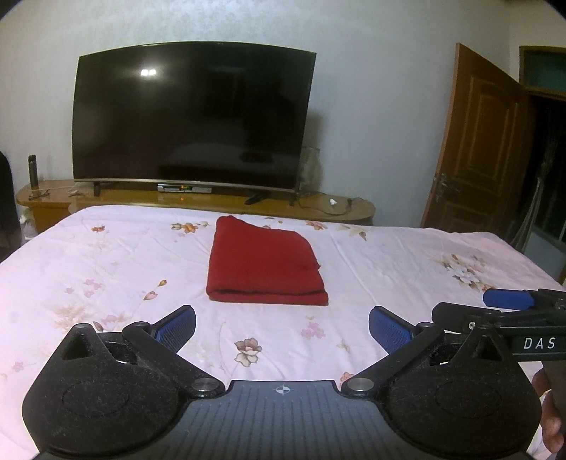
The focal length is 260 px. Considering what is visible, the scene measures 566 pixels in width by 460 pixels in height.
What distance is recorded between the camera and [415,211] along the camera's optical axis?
5.430ft

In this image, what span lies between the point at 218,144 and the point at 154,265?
31.14 inches

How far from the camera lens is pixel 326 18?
3.525 ft

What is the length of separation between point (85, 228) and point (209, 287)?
41.9 cm

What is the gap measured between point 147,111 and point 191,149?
0.951 ft

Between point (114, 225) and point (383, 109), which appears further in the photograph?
point (383, 109)

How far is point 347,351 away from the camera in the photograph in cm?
36.5

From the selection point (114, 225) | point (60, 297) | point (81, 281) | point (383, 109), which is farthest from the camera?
point (383, 109)

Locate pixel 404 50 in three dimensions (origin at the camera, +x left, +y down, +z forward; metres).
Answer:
(-0.716, -1.161, 1.171)

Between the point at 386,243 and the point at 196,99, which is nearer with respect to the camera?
the point at 386,243

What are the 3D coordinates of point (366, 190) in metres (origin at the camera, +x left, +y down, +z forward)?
(-0.495, -0.322, 1.562)

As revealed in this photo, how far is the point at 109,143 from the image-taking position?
100.7 cm

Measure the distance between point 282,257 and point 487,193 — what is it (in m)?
1.80

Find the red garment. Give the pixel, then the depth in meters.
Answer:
[264, 263], 0.504 meters

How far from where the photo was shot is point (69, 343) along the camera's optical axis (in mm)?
66

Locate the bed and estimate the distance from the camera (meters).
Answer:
[106, 254], 0.471 meters

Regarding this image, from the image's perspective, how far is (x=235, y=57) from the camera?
0.93 m

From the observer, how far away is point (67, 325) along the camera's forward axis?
28.5cm

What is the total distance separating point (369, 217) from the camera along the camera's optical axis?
4.312 feet
